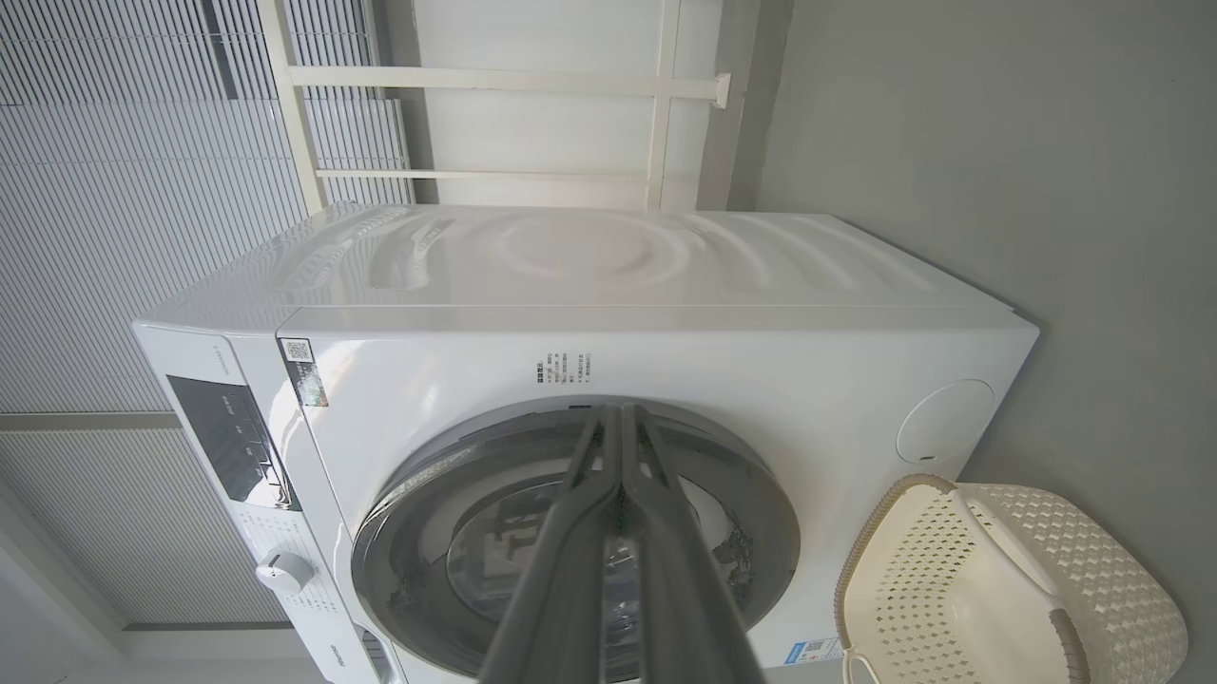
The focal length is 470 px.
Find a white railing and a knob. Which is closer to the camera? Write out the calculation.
White railing: pixel (661, 86), depth ≈ 107.9 cm
Knob: pixel (285, 571), depth ≈ 50.5 cm
Comparison: 50.5 < 107.9
Answer: knob
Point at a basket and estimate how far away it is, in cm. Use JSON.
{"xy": [994, 595], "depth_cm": 49.3}
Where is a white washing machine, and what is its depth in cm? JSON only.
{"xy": [391, 362], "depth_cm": 37.8}
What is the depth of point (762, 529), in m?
0.463
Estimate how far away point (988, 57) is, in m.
0.496
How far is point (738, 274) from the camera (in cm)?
51.4
